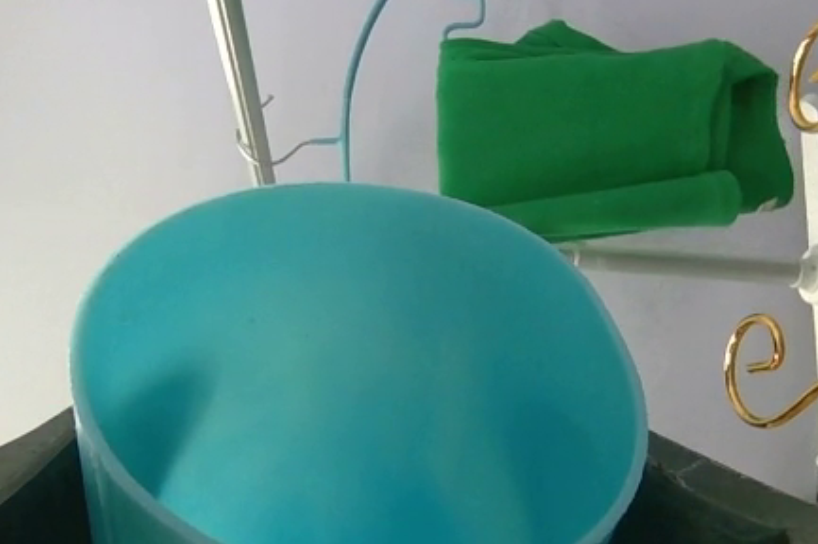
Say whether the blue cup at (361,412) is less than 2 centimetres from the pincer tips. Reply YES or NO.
YES
